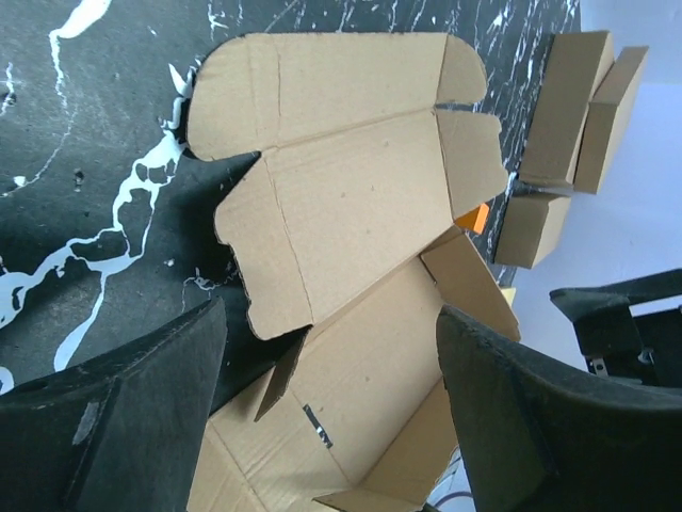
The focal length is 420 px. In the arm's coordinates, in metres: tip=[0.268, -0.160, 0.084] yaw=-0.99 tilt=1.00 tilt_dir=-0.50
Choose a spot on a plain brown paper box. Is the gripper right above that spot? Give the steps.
Plain brown paper box: pixel (339, 229)
Going straight down, the gripper lands at: (248, 278)
Error right in the image: about 0.075 m
Error up in the image: about -0.005 m (measured parallel to the ground, though from here the point appears above the landing spot)
Image right, in the arm's axes = (cos(yaw), sin(yaw)) = (cos(-0.99), sin(-0.99)) = (0.549, -0.836)
Image up, in the arm's axes = (-sin(yaw), cos(yaw)) = (0.836, 0.549)
Move = error right * image right + error up * image up = 0.075 * (0.549, -0.836) + (-0.005) * (0.836, 0.549) = (0.037, -0.065) m
Target = tip + move = (0.268, -0.160) + (0.037, -0.065) = (0.305, -0.225) m
Length of the move = sqrt(0.037^2 + (-0.065)^2) = 0.075 m
Lined up (within 0.02 m)? 0.075 >= 0.02, so no
